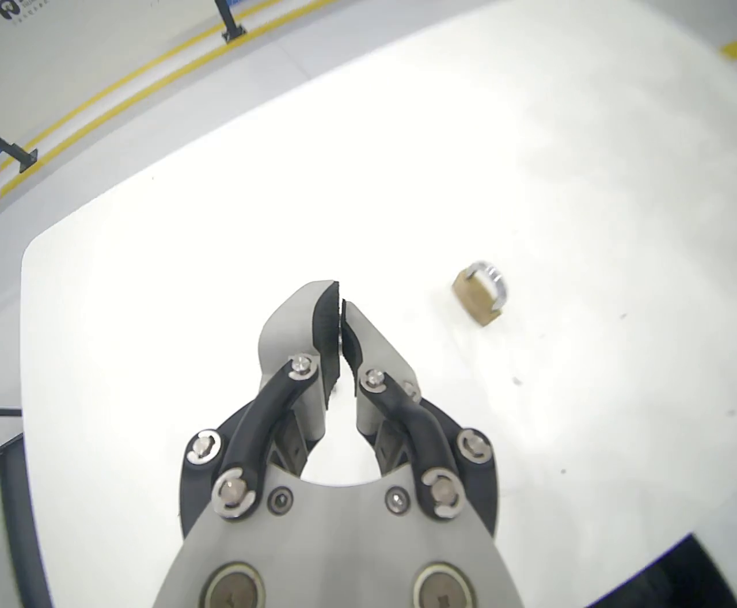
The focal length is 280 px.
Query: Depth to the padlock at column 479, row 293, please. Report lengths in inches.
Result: 8.2in
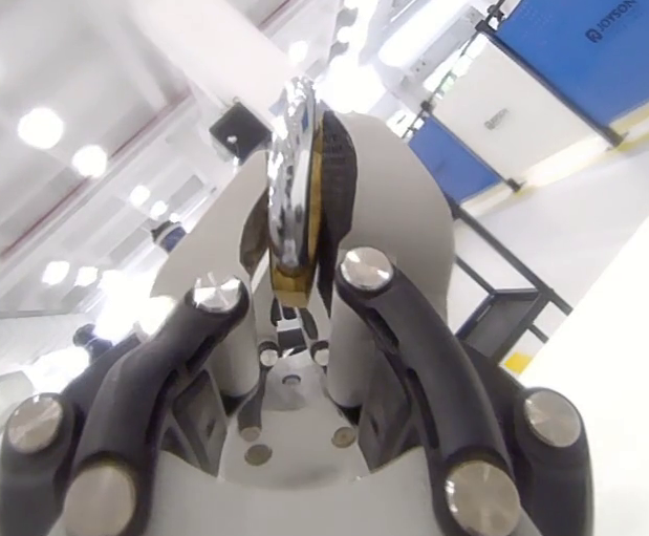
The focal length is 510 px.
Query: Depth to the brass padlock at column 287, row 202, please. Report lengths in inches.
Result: 4.0in
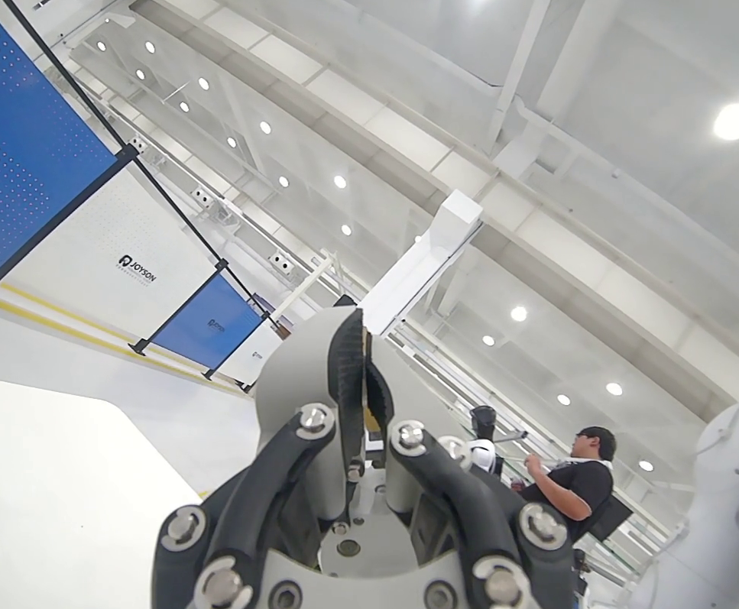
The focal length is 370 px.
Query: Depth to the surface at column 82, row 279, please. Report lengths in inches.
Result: 97.3in
